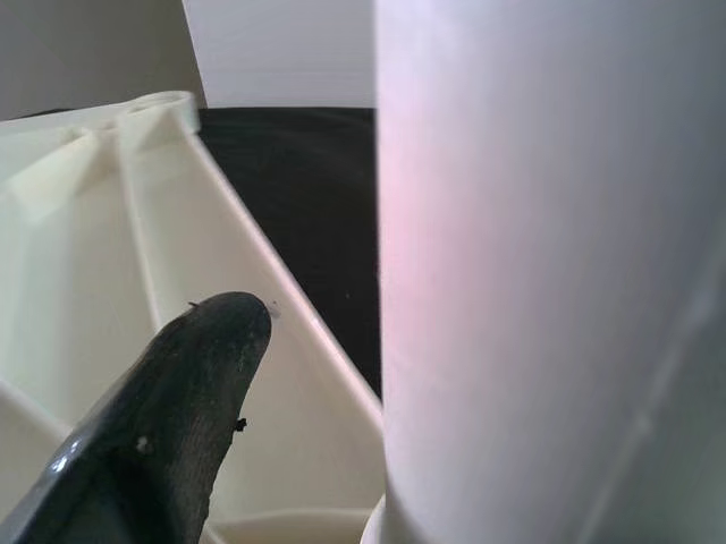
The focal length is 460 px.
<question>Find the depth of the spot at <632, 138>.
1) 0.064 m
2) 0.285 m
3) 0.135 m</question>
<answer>1</answer>
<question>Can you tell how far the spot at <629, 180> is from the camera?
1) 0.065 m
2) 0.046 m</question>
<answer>1</answer>
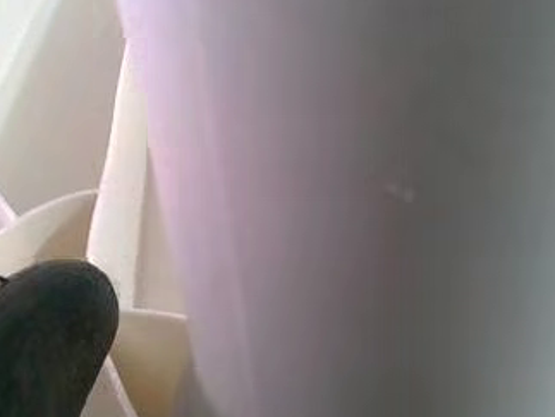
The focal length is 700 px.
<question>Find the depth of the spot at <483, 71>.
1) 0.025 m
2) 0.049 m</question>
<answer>2</answer>
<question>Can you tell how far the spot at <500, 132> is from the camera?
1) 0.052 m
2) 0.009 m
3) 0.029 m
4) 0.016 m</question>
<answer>1</answer>
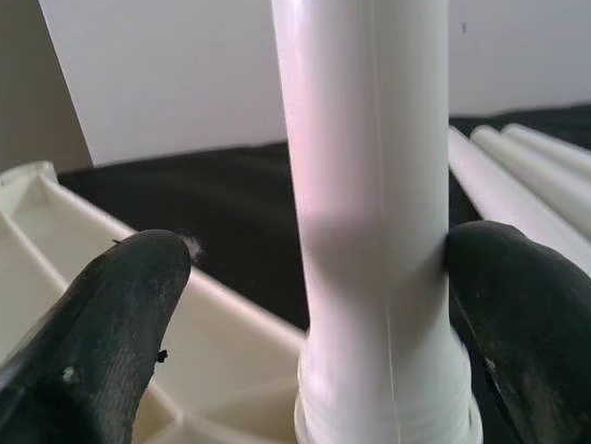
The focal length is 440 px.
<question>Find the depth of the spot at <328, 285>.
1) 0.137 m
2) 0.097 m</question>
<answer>2</answer>
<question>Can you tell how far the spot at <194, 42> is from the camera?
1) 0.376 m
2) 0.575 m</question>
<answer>2</answer>
